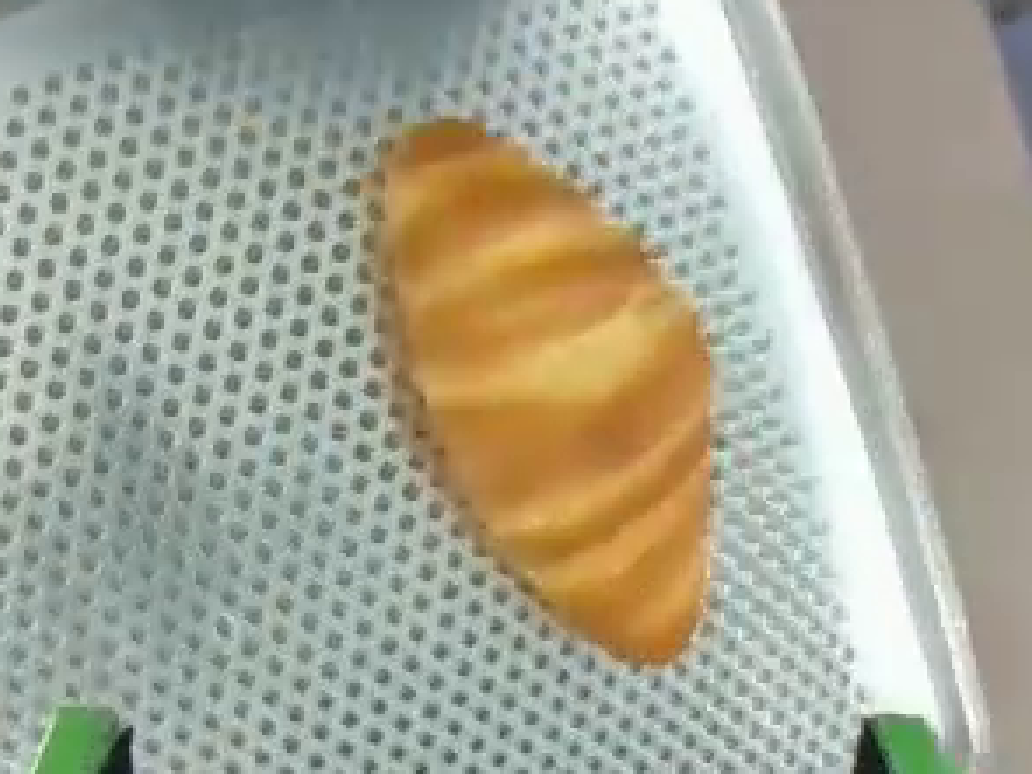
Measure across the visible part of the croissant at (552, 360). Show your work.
Actual span ≈ 13.1 cm
Edge pixels: (501, 138), (622, 660)
Apparent span = √((622 − 501)² + (660 − 138)²) = 536 px
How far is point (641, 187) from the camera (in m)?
0.333
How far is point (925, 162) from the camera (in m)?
0.362
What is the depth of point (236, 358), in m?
0.304
